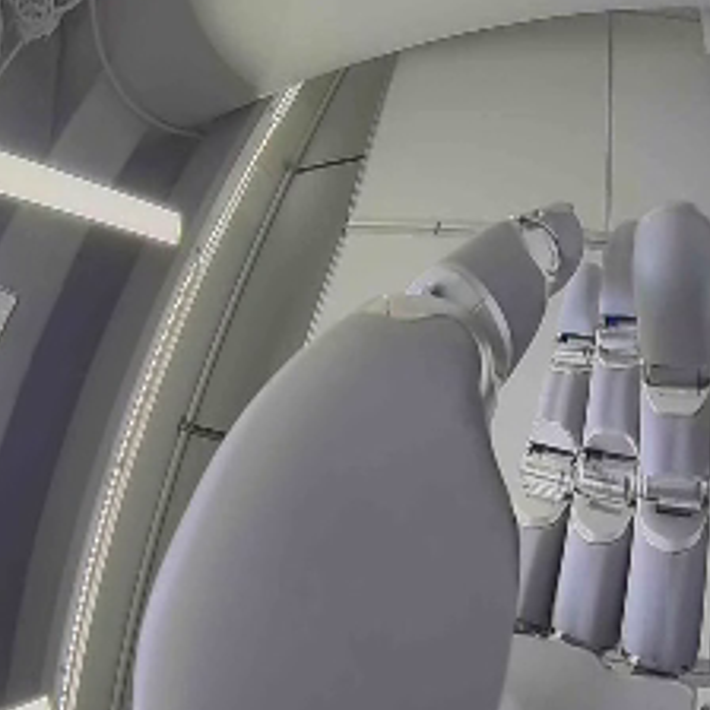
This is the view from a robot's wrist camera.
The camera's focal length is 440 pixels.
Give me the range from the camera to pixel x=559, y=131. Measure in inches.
48.5 inches
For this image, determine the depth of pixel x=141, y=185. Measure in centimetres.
175.1 centimetres
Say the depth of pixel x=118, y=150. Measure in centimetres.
165.8 centimetres
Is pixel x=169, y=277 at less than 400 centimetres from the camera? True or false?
True
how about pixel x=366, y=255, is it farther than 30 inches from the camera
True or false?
True
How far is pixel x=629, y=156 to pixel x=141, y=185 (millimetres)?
1888 millimetres
